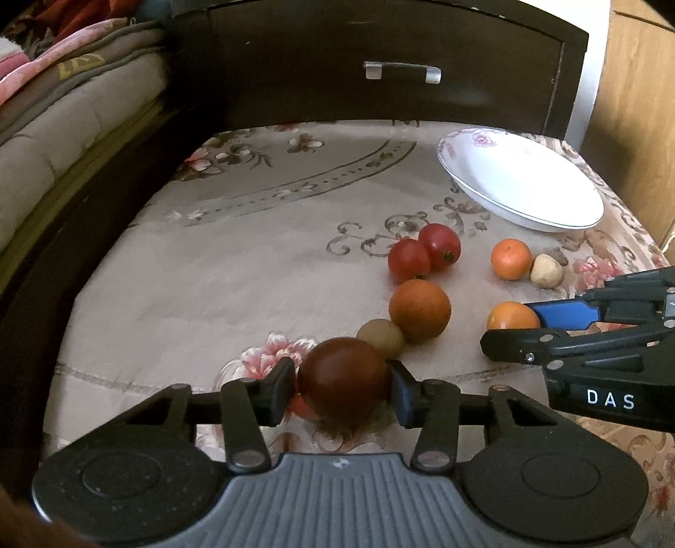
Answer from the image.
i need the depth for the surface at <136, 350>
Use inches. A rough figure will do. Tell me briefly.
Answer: I'd estimate 6 inches.
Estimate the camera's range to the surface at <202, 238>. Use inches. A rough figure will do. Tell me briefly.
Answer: The surface at <202, 238> sits about 9 inches away.
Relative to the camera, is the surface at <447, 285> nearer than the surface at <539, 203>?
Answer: yes
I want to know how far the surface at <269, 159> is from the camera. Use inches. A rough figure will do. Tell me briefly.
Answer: It's roughly 12 inches from the lens.
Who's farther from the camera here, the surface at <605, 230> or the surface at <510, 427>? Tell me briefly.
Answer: Looks like the surface at <605, 230>.
